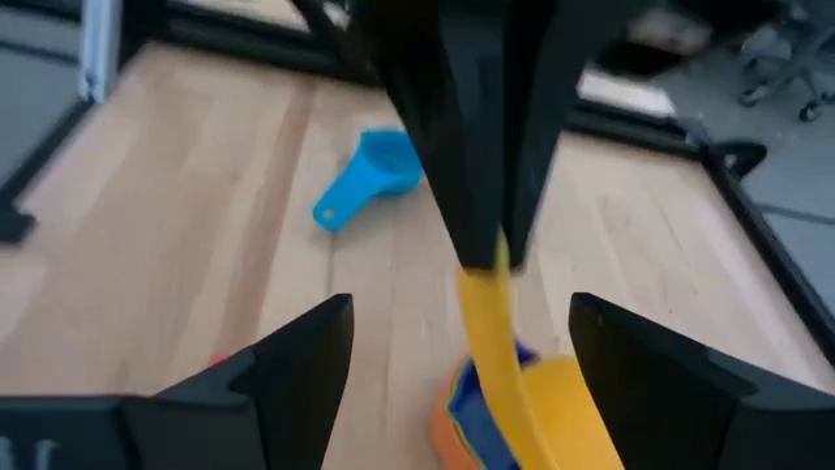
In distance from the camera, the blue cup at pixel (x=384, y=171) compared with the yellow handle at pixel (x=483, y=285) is farther.
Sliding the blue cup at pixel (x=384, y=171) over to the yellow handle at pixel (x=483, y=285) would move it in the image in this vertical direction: down.
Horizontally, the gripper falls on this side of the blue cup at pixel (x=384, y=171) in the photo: right
